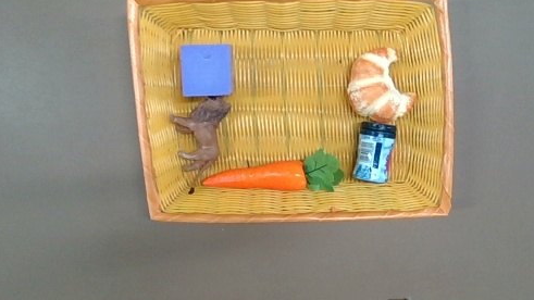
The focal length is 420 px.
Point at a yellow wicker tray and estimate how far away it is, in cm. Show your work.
Pixel: (297, 40)
Opposite edges: (137, 109), (451, 103)
Span in pixels = √((451 - 137)² + (109 - 103)²) = 314 px
Actual span ≈ 39.4 cm
Depth = focal length × actual span / span in pixels = 420 × 39.4 / 314 = 52.7 cm
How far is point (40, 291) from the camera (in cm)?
61.1
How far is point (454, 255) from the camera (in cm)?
61.9
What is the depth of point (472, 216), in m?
0.612
